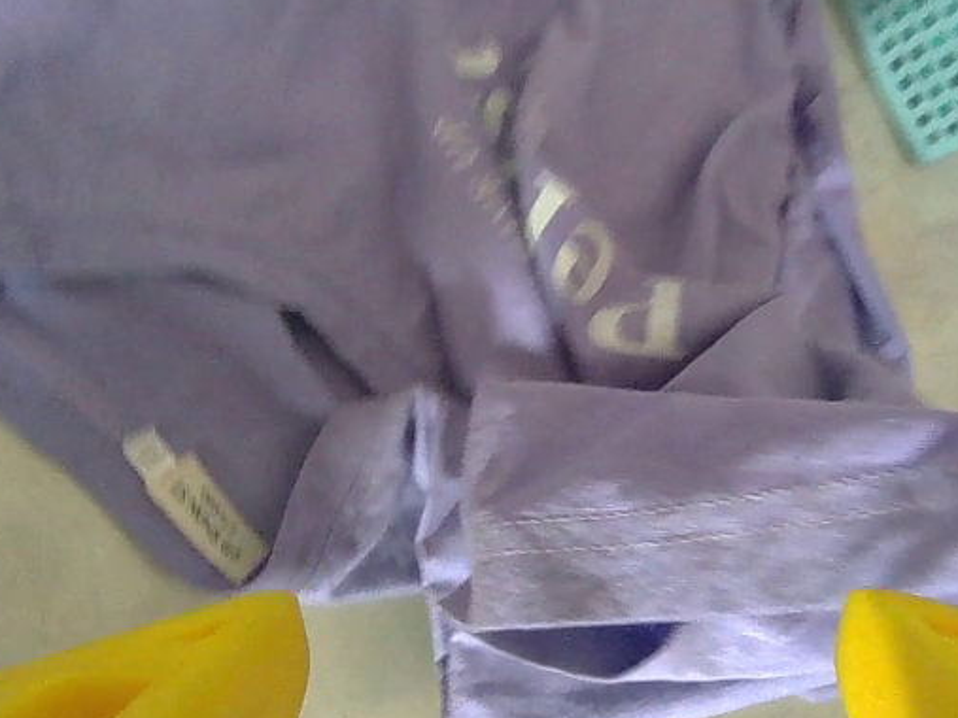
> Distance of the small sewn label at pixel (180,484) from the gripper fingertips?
0.171 m
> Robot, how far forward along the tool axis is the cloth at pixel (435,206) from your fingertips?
0.201 m
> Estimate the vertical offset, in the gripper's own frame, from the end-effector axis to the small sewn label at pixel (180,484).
0.060 m down
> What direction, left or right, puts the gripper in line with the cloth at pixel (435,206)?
left
